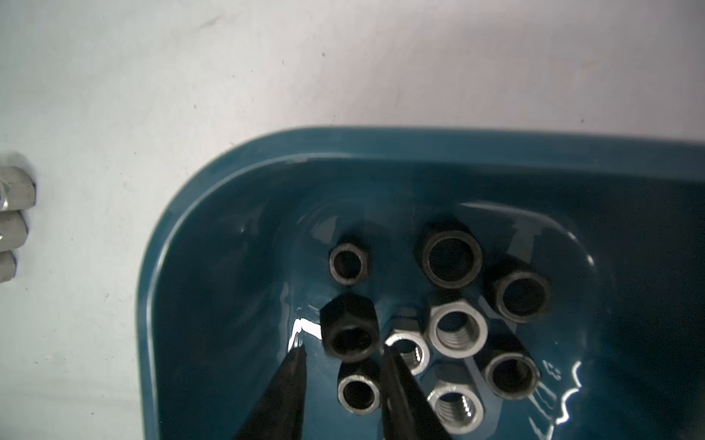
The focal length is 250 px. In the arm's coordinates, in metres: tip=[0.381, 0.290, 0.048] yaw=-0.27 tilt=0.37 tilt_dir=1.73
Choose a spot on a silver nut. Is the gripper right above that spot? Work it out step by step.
Silver nut: at (459, 341)
Spot straight below the gripper: (353, 340)
Offset right in the image ~ 0.045 m
Offset up in the image ~ 0.002 m
Image right, in the arm's axes = (cos(yaw), sin(yaw)) = (cos(-0.27), sin(-0.27)) = (0.964, -0.267)
Image up, in the arm's axes = (-sin(yaw), cos(yaw)) = (0.267, 0.964)
Move = offset right * image right + offset up * image up = 0.045 * (0.964, -0.267) + 0.002 * (0.267, 0.964) = (0.044, -0.010) m
Goal = tip + move = (0.381, 0.290) + (0.044, -0.010) = (0.425, 0.280) m
Distance to move = sqrt(0.044**2 + (-0.010)**2) = 0.045 m
Lined up (within 0.02 m)? 0.045 >= 0.02, so no
